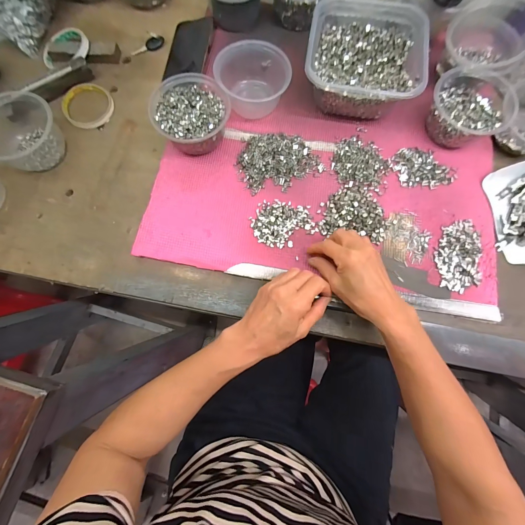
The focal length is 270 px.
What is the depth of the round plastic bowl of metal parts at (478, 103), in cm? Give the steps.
Endpoints: (430, 110), (518, 110)
Physical size ≈ 13.9 cm
Size in the image = 518 - 430 = 88 px
Distance from the camera = focal length * physical size / size in the image = 270 * 13.9 / 88 = 42.6 cm
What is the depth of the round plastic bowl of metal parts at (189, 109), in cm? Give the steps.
Endpoints: (189, 73), (189, 155)
Physical size ≈ 12.8 cm
Size in the image = 155 - 73 = 82 px
Distance from the camera = focal length * physical size / size in the image = 270 * 12.8 / 82 = 42.1 cm
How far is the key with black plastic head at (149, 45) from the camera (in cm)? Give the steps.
Endpoints: (135, 55), (159, 35)
Physical size ≈ 5.8 cm
Size in the image = sqrt((159 - 135)^2 + (55 - 35)^2) = 31 px
Distance from the camera = focal length * physical size / size in the image = 270 * 5.8 / 31 = 50.5 cm
